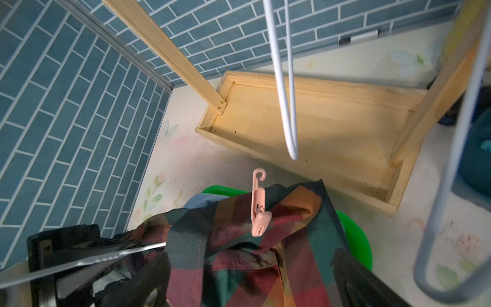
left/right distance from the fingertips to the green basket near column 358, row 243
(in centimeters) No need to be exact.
18 cm to the right
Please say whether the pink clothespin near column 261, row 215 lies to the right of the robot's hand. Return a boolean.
True
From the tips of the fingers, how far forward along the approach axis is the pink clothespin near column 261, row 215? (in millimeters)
76 mm
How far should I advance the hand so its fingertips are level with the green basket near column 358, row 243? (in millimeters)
129 mm
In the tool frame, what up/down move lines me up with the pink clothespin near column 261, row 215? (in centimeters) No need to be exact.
4 cm down
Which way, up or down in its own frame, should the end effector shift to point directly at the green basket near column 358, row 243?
Down
